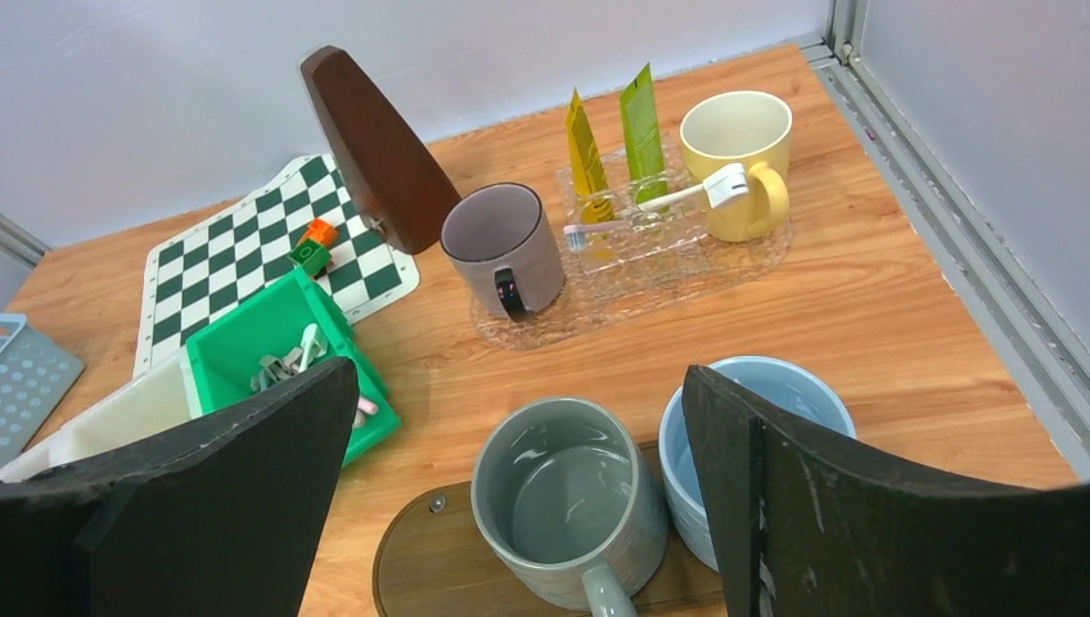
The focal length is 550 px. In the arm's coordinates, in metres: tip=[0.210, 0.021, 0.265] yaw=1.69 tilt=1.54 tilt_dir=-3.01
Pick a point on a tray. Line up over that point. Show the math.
Tray: pixel (441, 575)
Going straight down, the gripper lands at: (613, 527)
Gap right in the picture ≈ -0.128 m
Gap up in the picture ≈ 0.003 m
Picture right, in the arm's axes = (cos(yaw), sin(yaw)) = (cos(1.69), sin(1.69)) = (-0.119, 0.993)
Picture up, in the arm's axes = (-sin(yaw), cos(yaw)) = (-0.993, -0.119)
Move = gap right * picture right + gap up * picture up = -0.128 * (-0.119, 0.993) + 0.003 * (-0.993, -0.119) = (0.012, -0.127) m
Target = tip + move = (0.210, 0.021) + (0.012, -0.127) = (0.222, -0.106) m
Distance to move = sqrt(0.012^2 + (-0.127)^2) = 0.128 m
Already lined up (within 0.02 m)? 0.128 >= 0.02, so no
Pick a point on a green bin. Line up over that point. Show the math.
Green bin: pixel (259, 330)
Going straight down, the gripper lands at: (613, 527)
Gap right in the picture ≈ -0.326 m
Gap up in the picture ≈ 0.216 m
Picture right, in the arm's axes = (cos(yaw), sin(yaw)) = (cos(1.69), sin(1.69)) = (-0.119, 0.993)
Picture up, in the arm's axes = (-sin(yaw), cos(yaw)) = (-0.993, -0.119)
Move = gap right * picture right + gap up * picture up = -0.326 * (-0.119, 0.993) + 0.216 * (-0.993, -0.119) = (-0.176, -0.349) m
Target = tip + move = (0.210, 0.021) + (-0.176, -0.349) = (0.034, -0.328) m
Distance to move = sqrt((-0.176)^2 + (-0.349)^2) = 0.391 m
Already lined up (within 0.02 m)? 0.391 >= 0.02, so no
